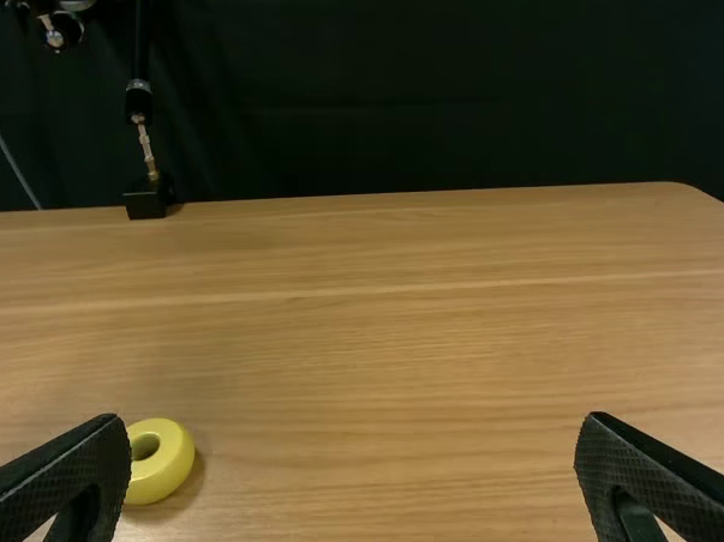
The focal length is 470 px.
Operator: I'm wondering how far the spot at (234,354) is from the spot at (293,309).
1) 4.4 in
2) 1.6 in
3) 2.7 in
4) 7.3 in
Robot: 3) 2.7 in
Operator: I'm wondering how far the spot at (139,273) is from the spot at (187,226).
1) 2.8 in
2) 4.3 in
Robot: 2) 4.3 in
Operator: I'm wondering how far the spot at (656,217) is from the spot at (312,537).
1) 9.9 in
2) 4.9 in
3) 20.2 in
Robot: 3) 20.2 in
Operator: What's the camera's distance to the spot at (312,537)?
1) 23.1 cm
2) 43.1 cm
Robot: 1) 23.1 cm
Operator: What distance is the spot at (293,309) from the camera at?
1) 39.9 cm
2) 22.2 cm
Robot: 1) 39.9 cm
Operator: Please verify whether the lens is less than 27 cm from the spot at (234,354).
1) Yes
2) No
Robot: 2) No
